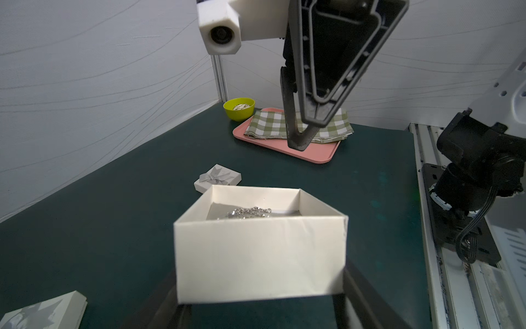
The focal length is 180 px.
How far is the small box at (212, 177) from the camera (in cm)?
38.5
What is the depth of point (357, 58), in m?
0.103
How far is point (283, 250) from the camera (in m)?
0.072
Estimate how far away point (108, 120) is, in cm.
51.5
